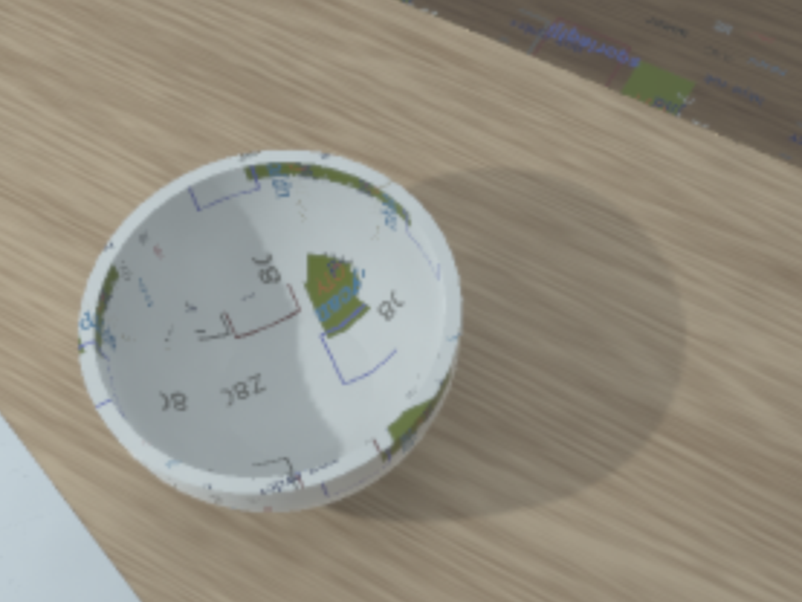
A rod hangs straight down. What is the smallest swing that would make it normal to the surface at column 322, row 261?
51 deg.
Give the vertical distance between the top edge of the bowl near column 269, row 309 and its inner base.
2.3 in.
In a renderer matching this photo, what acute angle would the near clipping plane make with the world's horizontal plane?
28 deg.
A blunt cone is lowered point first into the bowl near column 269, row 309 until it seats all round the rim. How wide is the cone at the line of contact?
4.4 in.
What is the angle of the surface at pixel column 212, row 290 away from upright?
38 deg.
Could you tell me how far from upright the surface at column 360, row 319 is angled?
50 deg.
